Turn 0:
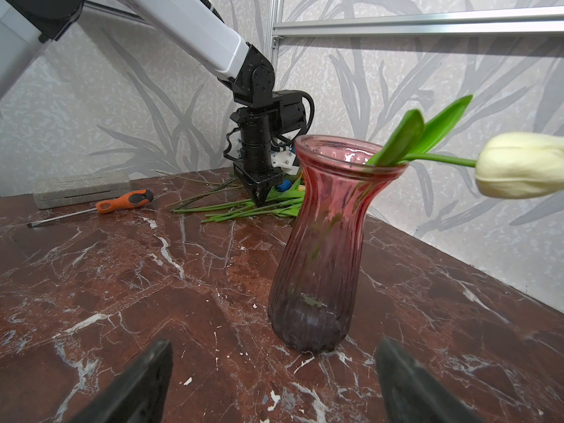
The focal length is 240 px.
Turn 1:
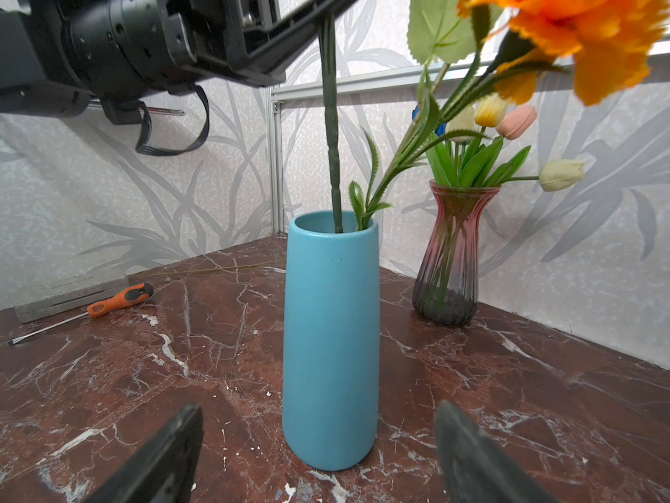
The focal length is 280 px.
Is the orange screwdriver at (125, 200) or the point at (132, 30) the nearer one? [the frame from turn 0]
orange screwdriver at (125, 200)
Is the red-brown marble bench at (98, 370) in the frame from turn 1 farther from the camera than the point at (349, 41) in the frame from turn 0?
no
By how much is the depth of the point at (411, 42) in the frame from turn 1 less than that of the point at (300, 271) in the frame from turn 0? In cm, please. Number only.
6.0
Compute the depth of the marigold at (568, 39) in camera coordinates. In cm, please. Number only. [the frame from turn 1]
9.7
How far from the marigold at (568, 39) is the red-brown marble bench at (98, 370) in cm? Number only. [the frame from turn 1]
52.0
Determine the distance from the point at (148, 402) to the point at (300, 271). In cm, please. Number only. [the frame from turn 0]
17.7
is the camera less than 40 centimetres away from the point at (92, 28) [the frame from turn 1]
yes
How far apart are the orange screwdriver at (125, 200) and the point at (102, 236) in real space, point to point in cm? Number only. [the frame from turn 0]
9.1
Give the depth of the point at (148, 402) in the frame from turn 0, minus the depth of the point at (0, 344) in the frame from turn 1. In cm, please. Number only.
-31.6
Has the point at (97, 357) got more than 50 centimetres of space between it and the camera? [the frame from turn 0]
no
